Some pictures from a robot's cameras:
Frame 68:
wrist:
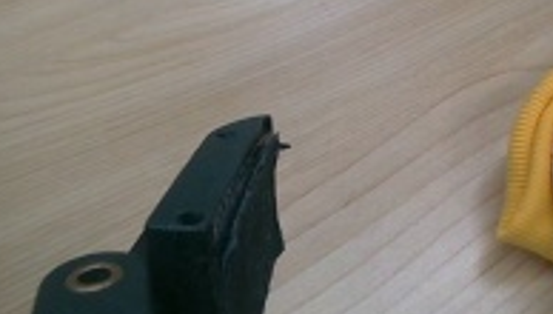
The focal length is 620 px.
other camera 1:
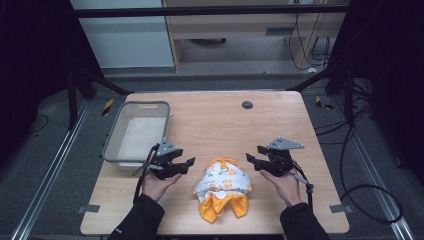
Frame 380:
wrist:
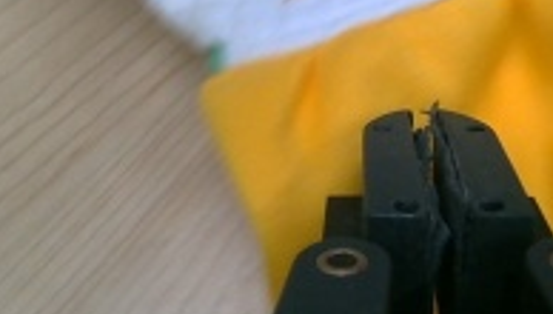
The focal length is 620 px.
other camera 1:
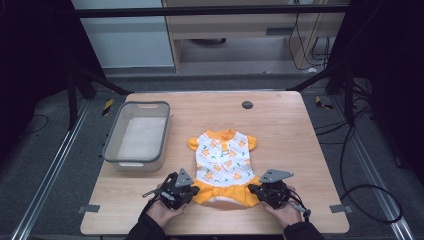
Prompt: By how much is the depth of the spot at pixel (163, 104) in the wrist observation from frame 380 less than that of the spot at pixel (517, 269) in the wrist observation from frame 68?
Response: 0.042 metres

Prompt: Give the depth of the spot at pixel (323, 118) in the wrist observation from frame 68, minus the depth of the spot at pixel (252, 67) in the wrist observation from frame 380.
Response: 0.099 metres

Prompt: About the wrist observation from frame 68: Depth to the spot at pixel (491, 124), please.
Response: roughly 0.222 metres

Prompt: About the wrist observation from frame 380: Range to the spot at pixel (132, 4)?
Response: roughly 0.159 metres

